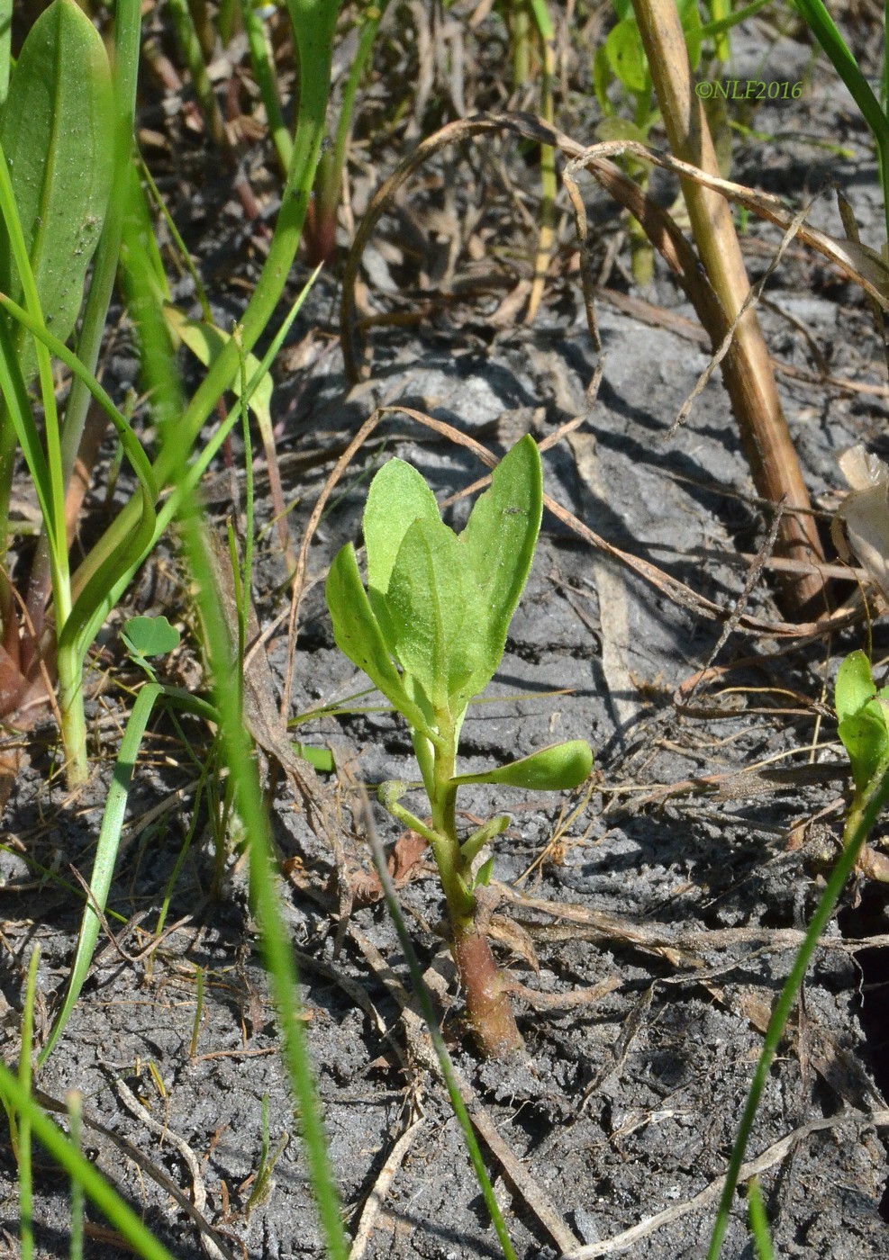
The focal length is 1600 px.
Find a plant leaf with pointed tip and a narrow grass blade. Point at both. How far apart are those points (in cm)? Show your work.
Plant leaf with pointed tip: pixel (502, 548), depth ≈ 18.4 cm
Narrow grass blade: pixel (104, 857), depth ≈ 20.6 cm
Difference across the image ≈ 6.3 cm
Depth difference = 20.6 - 18.4 = 2.2 cm
Straight-line distance = sqrt(difference across the image^2 + depth difference^2) = sqrt(6.3^2 + 2.2^2) = 6.7 cm
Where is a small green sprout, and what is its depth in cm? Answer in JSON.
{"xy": [448, 668], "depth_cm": 18.2}
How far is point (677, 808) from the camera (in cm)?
23.1
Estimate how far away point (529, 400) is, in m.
0.279
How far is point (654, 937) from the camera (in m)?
0.210
